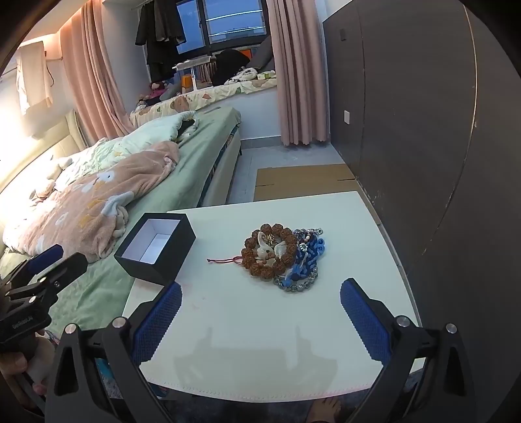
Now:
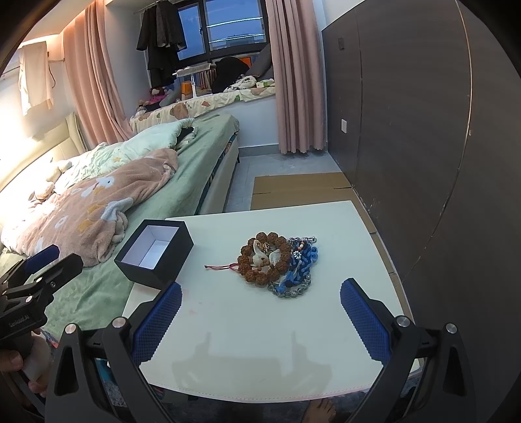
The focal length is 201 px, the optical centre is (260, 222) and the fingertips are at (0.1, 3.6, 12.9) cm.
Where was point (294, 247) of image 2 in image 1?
[300, 239]
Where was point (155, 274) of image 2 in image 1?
[156, 269]
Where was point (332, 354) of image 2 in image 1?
[338, 349]
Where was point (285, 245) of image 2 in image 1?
[290, 237]
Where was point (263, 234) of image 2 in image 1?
[268, 225]
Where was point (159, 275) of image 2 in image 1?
[159, 270]
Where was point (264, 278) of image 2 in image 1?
[269, 272]
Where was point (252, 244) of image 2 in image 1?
[256, 236]
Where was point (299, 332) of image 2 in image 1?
[304, 326]
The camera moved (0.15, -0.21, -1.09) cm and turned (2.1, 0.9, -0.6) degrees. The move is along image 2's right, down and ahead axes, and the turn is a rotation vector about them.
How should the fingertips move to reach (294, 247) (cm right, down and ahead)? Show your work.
In image 1: (300, 239)
Lens distortion: small
With the camera's turn undone = (300, 239) rotated by (-2.1, -0.9, 0.6) degrees = (297, 247)
Disparity in x = 297 - 294 = 3 px, too small to triangulate
Depth ≈ 31.7 cm
Right of the camera = (x - centre x) * depth / focal length = (294 - 260) * 31.7 / 201 = 5.4 cm
Down from the camera = (y - centre y) * depth / focal length = (247 - 222) * 31.7 / 201 = 3.9 cm
Offset = (right, down, depth) - fingertips = (5.4, 3.9, 31.7) - (0.1, 3.6, 12.9) = (5.3, 0.3, 18.8) cm
Between the fingers? no
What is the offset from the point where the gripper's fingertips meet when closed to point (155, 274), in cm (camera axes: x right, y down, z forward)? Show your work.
In image 1: (156, 269)
Lens distortion: too large to triangulate
Depth ≈ 26.9 cm
Right of the camera ≈ -15.9 cm
Down from the camera ≈ 7.8 cm
Offset = (right, down, depth) - fingertips = (-15.9, 7.8, 26.9) - (0.1, 3.6, 12.9) = (-16.0, 4.2, 14.0) cm
Between the fingers? no
